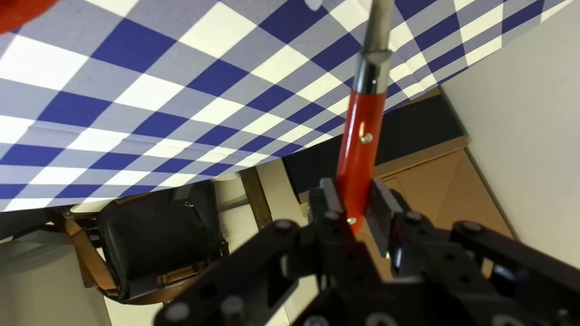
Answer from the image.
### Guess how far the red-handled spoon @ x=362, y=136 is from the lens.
Maybe 138 millimeters.

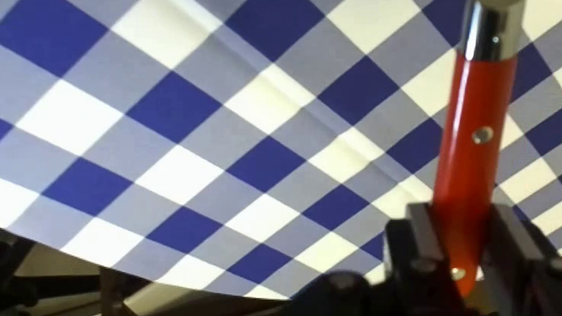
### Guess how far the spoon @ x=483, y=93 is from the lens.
Maybe 129 millimeters.

